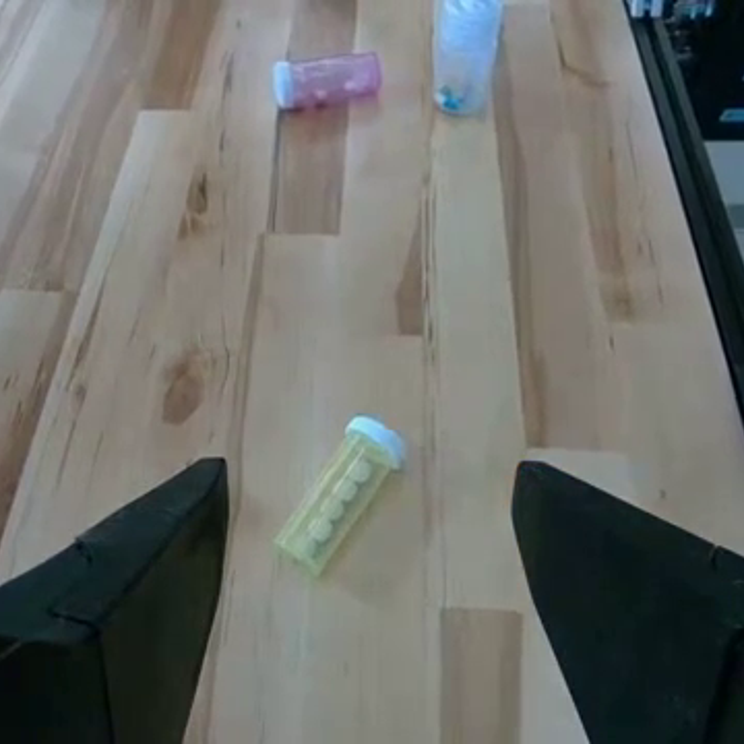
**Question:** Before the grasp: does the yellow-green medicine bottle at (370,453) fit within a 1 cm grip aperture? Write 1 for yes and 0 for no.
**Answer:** 0

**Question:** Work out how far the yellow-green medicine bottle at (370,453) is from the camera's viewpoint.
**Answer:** roughly 29.0 cm

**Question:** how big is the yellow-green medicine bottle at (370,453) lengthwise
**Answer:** roughly 6.6 cm

